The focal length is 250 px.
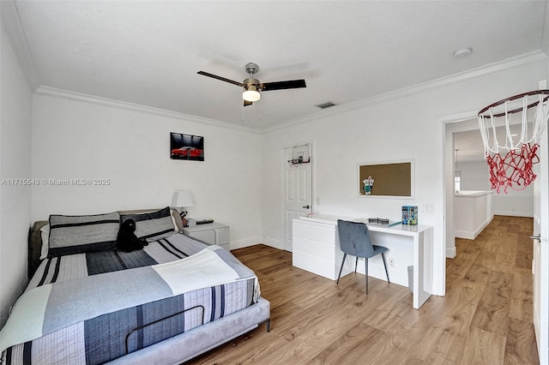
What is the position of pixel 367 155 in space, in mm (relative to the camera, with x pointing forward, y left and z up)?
(3656, -1363, 396)

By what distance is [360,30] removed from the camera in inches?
77.8

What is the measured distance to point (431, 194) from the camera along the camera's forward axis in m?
3.04

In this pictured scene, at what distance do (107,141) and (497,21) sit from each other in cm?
443

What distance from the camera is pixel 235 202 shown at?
499 cm

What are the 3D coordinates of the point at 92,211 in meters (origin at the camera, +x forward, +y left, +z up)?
(3.44, 2.51, -0.40)

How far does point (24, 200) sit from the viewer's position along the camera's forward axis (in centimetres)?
261

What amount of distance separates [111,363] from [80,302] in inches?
16.8

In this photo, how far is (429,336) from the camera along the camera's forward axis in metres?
2.18

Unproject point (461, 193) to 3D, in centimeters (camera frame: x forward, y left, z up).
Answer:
(639, -480, -27)

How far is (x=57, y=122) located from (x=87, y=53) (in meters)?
1.46

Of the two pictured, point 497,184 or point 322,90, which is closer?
point 497,184

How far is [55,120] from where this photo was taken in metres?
3.18

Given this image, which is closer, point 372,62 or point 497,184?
point 497,184

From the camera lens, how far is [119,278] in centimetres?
201

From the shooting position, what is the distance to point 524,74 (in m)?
2.44

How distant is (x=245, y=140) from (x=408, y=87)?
121 inches

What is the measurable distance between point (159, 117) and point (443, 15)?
3.80 m

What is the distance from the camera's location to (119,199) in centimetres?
365

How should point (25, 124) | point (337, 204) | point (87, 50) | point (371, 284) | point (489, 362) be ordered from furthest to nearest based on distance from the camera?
point (337, 204) > point (371, 284) > point (25, 124) > point (87, 50) > point (489, 362)

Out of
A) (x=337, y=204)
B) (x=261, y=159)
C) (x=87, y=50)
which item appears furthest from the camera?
(x=261, y=159)

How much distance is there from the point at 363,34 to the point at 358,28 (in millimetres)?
104
